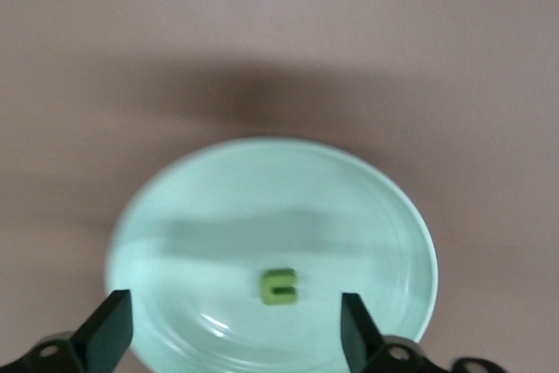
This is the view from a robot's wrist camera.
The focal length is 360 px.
(1) What's the along-axis gap between the gripper tips and the green plate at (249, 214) in mm? A rough figure will do. Tell me briefly.
Solution: 63 mm from the fingertips.
(2) What's the left-right and up-down distance between where the gripper is pointing and the green plate in mm? A rough figure will do. Tell me briefly.
Solution: Correction is 3 mm right and 25 mm up.
